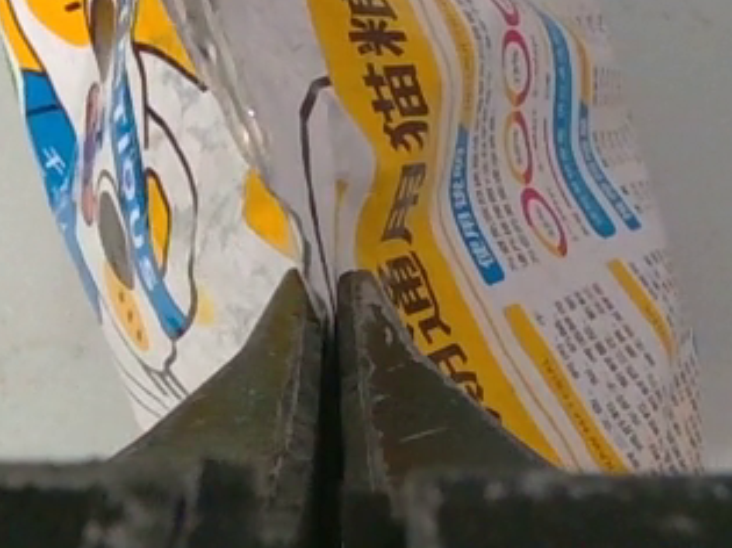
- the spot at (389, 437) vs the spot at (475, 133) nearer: spot at (389, 437)
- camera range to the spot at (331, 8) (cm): 16
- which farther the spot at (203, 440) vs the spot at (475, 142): spot at (475, 142)
